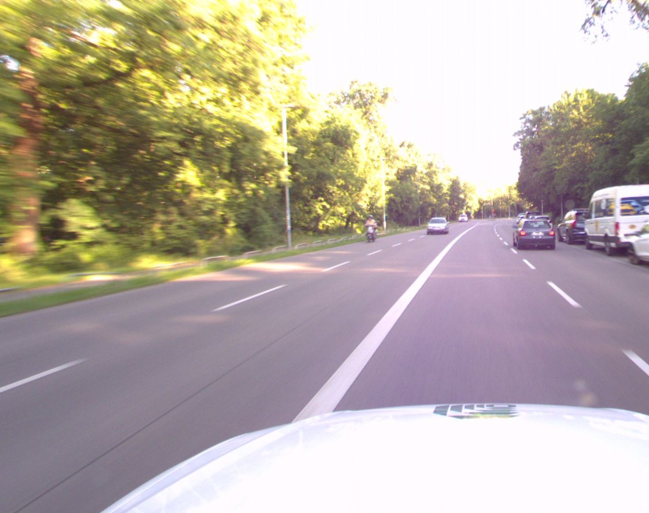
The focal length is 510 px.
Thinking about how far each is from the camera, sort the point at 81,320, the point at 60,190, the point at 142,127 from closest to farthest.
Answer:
the point at 81,320 < the point at 142,127 < the point at 60,190

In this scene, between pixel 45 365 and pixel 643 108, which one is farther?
pixel 643 108

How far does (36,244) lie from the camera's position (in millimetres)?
22103

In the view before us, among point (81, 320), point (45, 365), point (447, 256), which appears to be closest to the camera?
point (45, 365)

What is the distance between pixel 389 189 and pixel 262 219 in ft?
149

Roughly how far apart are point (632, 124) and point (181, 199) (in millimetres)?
20220

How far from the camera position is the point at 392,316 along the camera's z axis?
309 inches

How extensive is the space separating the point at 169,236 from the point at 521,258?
15434 mm

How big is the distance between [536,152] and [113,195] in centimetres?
5312

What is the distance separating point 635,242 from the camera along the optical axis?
43.5ft

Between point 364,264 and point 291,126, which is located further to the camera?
point 291,126

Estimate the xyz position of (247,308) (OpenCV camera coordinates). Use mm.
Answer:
(-1115, 818, 9057)

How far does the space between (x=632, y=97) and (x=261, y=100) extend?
17.1 m

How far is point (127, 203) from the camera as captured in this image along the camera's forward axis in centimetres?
2462

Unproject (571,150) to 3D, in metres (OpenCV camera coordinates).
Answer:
(20.87, -8.75, 38.85)

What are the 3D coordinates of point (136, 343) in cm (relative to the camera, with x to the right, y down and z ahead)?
(-210, 101, 710)

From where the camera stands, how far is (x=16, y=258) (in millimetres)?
18997

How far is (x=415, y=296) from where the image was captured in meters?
9.52

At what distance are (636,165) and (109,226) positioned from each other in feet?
84.8

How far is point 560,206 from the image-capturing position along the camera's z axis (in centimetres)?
5968

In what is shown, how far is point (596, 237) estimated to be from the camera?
18.5m

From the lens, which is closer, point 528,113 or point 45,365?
point 45,365

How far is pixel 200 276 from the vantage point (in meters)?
14.9
